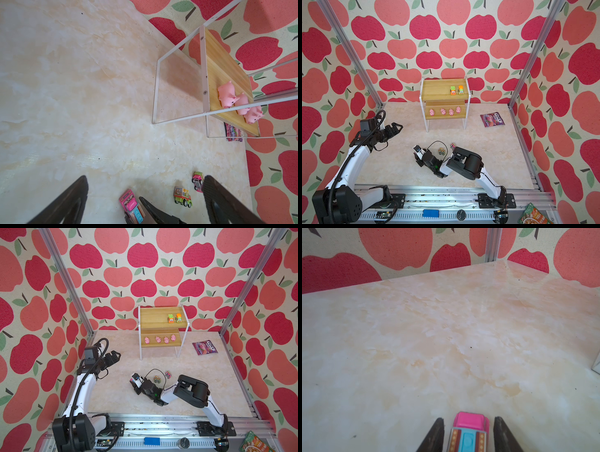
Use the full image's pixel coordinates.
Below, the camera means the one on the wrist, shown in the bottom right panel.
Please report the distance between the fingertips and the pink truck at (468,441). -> 1.1 cm
